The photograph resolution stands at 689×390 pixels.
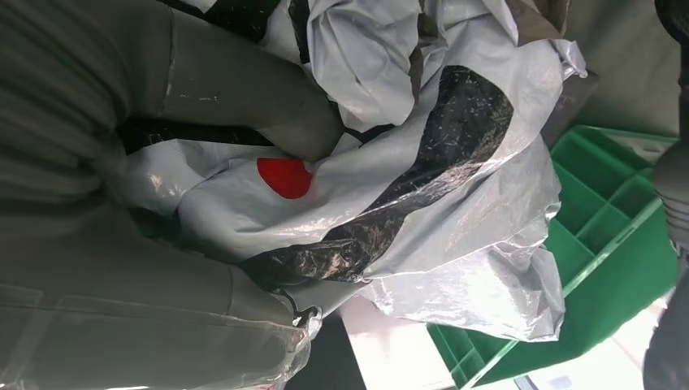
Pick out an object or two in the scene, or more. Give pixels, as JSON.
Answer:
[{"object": "package", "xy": [439, 196]}]

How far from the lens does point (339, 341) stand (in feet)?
1.23

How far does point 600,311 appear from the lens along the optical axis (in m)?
0.51

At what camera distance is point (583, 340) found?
1.720 feet

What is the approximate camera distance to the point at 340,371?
0.35 meters

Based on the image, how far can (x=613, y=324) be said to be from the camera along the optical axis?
491 mm
